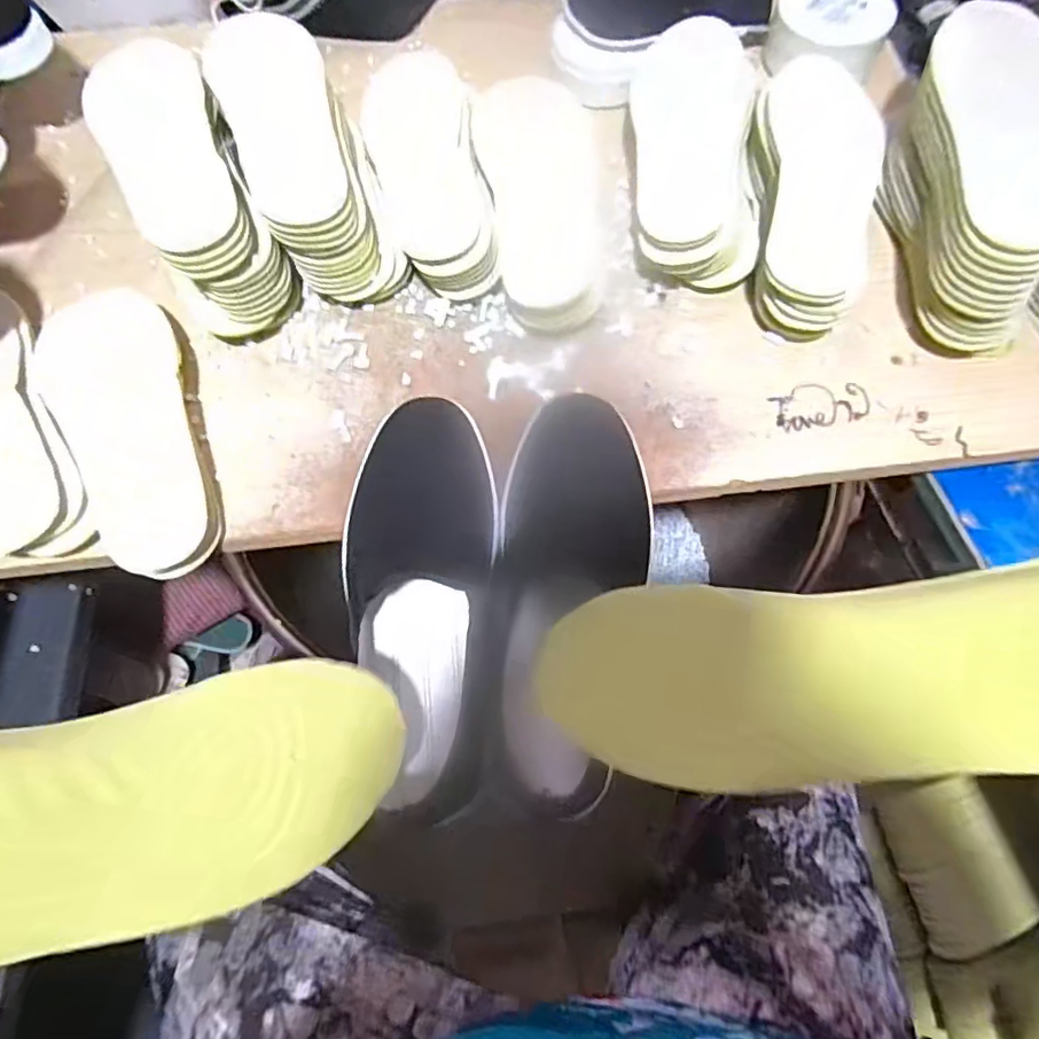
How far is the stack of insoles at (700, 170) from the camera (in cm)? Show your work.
Opposite edges: (693, 17), (697, 287)
True size: about 22.9 cm
Size in the image = sqrt((697 - 693)^2 + (287 - 17)^2) = 270 px
Focal length: about 640 px
Depth = focal length * true size / size in the image = 640 * 22.9 / 270 = 54.3 cm
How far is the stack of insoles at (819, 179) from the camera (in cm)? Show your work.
Opposite edges: (817, 56), (817, 337)
True size: about 23.1 cm
Size in the image = 337 - 56 = 281 px
Depth = focal length * true size / size in the image = 640 * 23.1 / 281 = 52.6 cm
